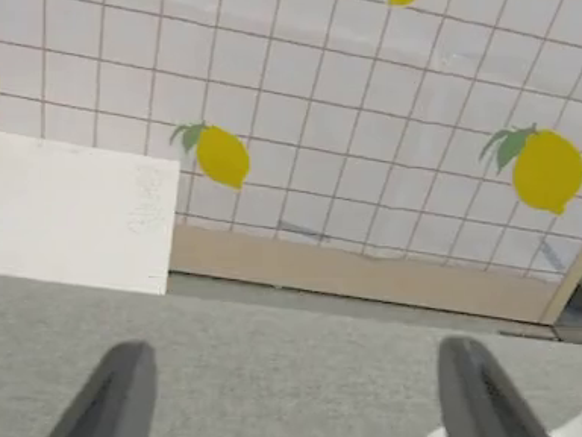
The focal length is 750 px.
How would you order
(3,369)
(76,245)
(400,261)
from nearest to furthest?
(3,369) < (76,245) < (400,261)

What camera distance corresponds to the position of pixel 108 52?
699 mm

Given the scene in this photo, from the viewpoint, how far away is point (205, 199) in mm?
793

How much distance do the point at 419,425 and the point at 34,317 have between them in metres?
0.128

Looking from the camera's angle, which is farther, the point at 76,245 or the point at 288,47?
the point at 288,47

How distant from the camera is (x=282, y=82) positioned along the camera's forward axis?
2.384 feet

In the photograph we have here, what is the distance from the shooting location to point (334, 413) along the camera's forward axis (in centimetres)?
22.5

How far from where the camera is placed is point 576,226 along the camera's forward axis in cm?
84.0

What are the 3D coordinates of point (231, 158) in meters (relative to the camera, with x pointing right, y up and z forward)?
(-0.061, 0.060, 0.768)

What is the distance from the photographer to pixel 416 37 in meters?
0.712

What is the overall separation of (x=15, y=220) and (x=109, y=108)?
0.159 m

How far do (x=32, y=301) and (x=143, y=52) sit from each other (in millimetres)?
493

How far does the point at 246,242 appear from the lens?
32.49 inches

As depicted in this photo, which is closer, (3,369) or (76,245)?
(3,369)

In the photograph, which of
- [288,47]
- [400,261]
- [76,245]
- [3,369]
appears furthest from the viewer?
[400,261]

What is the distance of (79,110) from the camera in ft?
2.393

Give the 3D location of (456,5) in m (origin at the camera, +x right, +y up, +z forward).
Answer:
(0.148, 0.189, 0.697)

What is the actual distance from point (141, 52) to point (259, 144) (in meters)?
0.144

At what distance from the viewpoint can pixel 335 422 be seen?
0.221 meters

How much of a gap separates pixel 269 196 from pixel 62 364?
1.905ft

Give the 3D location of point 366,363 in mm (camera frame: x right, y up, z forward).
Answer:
(25, -49, 250)

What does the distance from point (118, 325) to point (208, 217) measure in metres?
0.565
